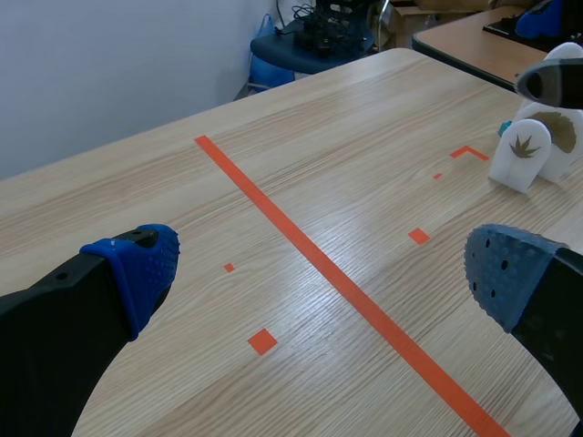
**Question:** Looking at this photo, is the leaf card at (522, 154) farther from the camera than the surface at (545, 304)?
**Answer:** Yes

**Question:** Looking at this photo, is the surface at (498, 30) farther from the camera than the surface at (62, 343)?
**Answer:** Yes

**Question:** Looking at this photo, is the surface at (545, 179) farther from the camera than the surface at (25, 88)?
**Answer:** No

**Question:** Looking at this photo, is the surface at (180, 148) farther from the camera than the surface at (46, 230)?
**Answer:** Yes

